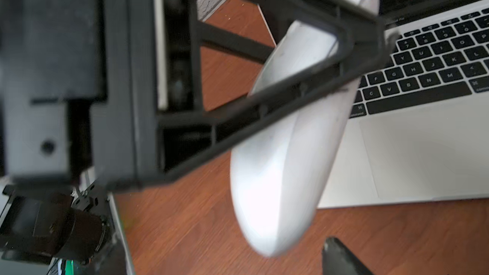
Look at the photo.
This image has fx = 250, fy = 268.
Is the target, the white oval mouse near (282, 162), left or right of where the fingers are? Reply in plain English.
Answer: Relative to the end effector, the white oval mouse near (282, 162) falls on the right.
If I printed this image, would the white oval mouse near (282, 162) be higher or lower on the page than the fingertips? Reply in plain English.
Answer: In the image, the white oval mouse near (282, 162) appears higher than the fingertips.
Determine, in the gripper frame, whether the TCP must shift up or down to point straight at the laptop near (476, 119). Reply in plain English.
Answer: In the gripper's own frame, pointing straight at the laptop near (476, 119) requires the gripper to move down.
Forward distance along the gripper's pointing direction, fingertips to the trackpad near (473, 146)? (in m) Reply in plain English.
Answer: Looking down the gripper's axis, the fingertips are behind the trackpad near (473, 146) by 0.138 metres.
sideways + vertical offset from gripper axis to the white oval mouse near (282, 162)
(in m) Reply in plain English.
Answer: In the gripper's own frame, pointing the fingers straight at the white oval mouse near (282, 162) calls for a shift of 0.018 metres right and 0.035 metres up.
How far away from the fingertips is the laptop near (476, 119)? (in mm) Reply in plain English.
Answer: Distance from the claw tips to the laptop near (476, 119) is estimated at 291 millimetres.
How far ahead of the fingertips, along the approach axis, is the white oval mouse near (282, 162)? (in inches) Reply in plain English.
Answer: The along-axis distance from the fingertips to the white oval mouse near (282, 162) works out to 0.3 inches.
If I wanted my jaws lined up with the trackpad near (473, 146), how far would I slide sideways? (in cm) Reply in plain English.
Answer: The arm's lateral step to align the jaws with the trackpad near (473, 146) is 23.1 centimetres right.
